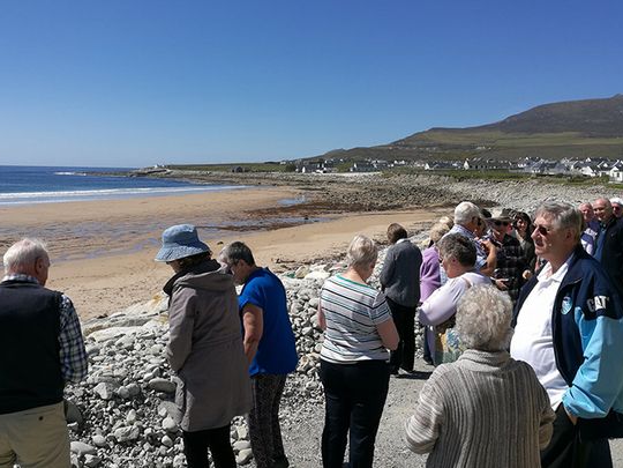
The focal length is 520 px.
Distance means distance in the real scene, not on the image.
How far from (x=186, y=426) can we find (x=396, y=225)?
11.8ft

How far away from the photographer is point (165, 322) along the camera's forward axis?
7.35 m

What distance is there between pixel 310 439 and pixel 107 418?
189cm

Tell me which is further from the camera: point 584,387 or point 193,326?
point 193,326

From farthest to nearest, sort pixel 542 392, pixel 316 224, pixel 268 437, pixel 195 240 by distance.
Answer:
1. pixel 316 224
2. pixel 268 437
3. pixel 195 240
4. pixel 542 392

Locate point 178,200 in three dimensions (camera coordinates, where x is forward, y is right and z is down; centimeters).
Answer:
(4562, -1187, -297)

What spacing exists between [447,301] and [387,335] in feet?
1.63

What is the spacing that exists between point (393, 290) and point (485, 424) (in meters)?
3.69

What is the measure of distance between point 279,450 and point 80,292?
1039 centimetres

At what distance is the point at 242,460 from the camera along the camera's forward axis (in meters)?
4.48

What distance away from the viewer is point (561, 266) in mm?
2845

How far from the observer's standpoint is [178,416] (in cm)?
347

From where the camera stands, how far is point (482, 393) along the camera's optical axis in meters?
2.29

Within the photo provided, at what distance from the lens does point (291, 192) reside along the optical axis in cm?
6133

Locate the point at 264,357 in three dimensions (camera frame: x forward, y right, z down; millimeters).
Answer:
(4064, -370, 974)

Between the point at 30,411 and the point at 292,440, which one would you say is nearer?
the point at 30,411

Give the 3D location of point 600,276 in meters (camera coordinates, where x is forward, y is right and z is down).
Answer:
(2.59, 1.42, 0.21)

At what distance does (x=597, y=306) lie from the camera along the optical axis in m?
2.54

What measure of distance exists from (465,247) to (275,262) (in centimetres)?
1340

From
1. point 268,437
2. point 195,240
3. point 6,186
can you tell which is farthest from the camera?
point 6,186

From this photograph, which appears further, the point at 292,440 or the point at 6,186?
the point at 6,186

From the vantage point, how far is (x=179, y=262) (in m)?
3.40

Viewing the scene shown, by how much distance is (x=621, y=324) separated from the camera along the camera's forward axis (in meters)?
2.51
